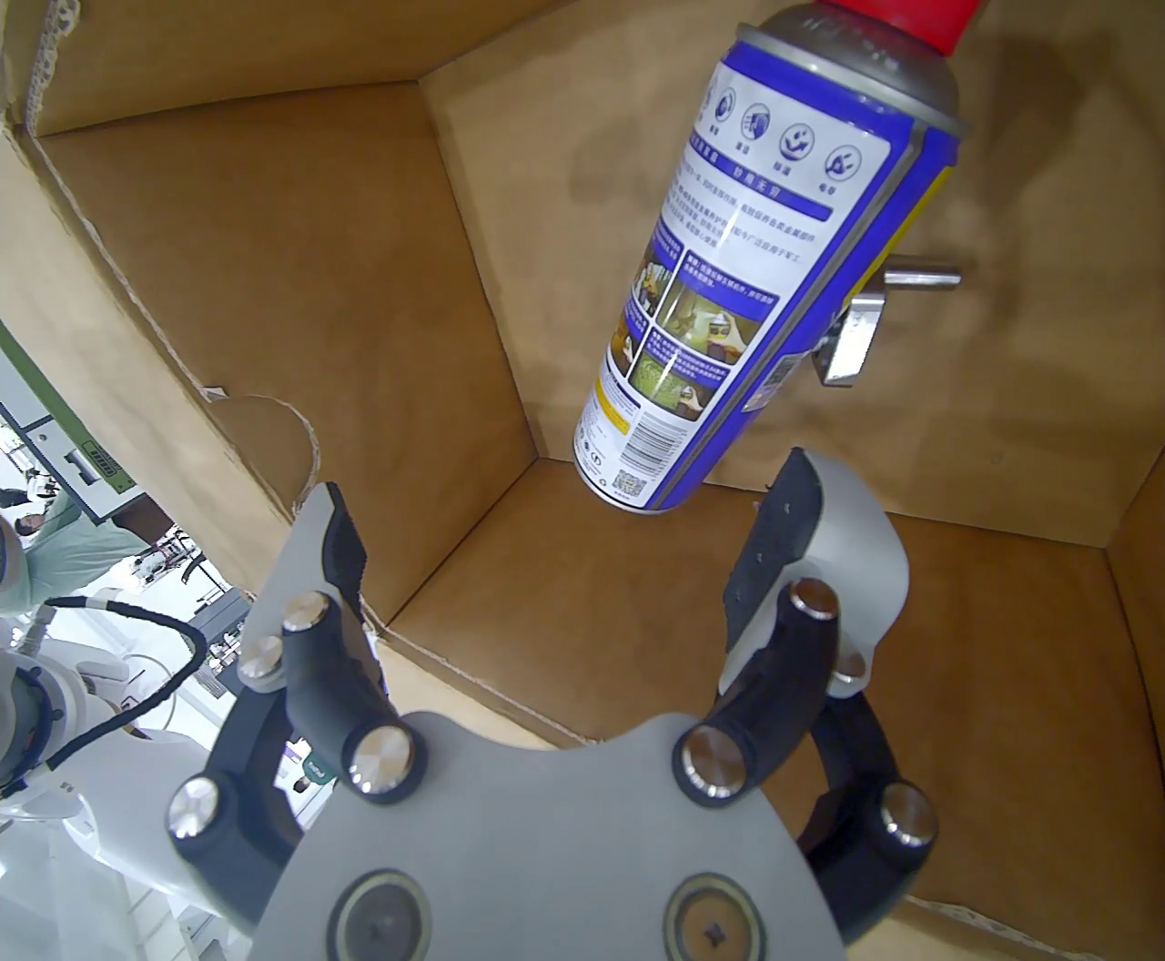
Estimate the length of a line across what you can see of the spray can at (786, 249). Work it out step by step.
Physical size ~ 6.0 cm
Endpoints: (664, 202), (867, 280)
Size in pixels = sqrt((867 - 664)**2 + (280 - 202)**2) = 217 px
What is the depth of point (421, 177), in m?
0.197
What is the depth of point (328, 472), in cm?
18.4
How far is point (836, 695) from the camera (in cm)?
7.6
